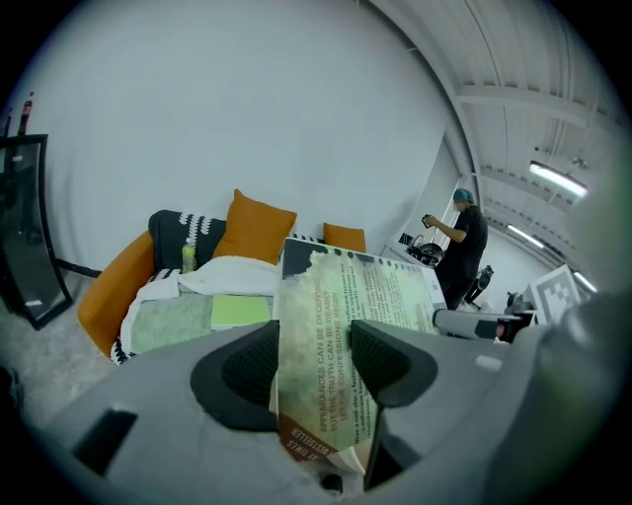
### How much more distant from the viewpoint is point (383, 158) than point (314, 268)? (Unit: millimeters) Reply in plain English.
Just about 935 millimetres.

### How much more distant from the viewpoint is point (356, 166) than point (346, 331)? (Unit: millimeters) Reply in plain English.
Just about 891 millimetres.

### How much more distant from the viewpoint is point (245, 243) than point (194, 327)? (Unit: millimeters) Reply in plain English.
Just about 263 millimetres.

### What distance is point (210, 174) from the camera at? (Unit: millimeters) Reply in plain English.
Depth: 653 millimetres.

